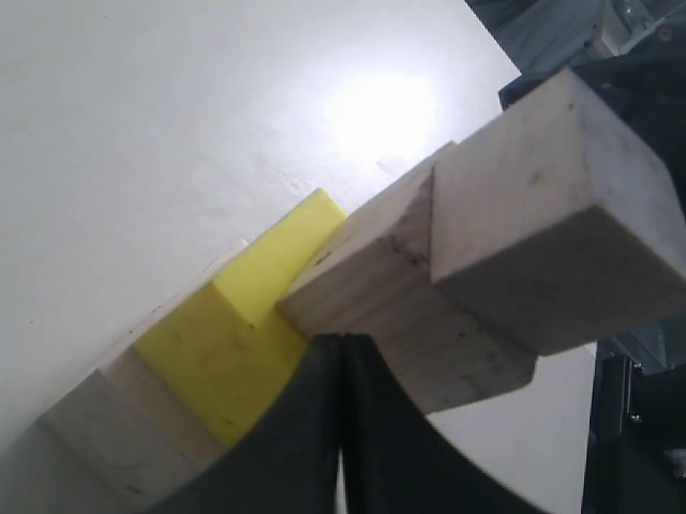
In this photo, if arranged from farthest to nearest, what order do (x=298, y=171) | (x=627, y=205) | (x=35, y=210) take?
(x=298, y=171) → (x=35, y=210) → (x=627, y=205)

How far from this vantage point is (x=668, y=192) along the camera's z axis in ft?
0.367

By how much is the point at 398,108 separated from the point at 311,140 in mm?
147

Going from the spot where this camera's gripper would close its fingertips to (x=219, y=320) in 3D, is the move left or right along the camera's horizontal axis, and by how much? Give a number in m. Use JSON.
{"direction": "left", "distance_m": 0.035}

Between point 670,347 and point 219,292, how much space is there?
265.2 cm

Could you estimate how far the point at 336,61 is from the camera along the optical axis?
49.1 centimetres

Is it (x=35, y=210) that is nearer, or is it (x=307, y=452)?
(x=307, y=452)

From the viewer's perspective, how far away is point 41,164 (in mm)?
269

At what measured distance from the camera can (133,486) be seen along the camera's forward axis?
0.211 m

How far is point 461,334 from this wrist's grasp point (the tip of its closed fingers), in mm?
27

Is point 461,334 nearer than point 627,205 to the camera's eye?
No

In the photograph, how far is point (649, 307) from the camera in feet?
0.330

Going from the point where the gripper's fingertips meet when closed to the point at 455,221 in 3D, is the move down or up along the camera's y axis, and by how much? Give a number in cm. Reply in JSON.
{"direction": "up", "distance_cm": 3.5}

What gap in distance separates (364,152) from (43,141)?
0.252 m

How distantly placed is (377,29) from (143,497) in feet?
1.644

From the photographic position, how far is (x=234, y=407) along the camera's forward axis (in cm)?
16.5

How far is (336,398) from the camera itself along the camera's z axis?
0.092 meters

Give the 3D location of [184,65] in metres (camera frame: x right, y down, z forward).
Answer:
(-0.107, -0.115, 0.363)

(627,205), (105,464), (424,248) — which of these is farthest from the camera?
(105,464)

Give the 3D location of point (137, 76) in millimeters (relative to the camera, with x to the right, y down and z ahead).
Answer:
(-127, -98, 333)

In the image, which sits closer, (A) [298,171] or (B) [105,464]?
(B) [105,464]

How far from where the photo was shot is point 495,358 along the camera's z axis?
12.2 centimetres

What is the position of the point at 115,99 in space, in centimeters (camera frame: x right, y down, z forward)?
(-13.4, -8.0, 31.5)

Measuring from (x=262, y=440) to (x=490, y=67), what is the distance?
2.471 ft

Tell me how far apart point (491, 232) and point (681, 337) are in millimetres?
2703

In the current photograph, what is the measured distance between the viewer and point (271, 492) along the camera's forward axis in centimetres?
6.2

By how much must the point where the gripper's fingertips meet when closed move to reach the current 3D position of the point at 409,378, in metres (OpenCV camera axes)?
(0.016, 0.006, 0.019)
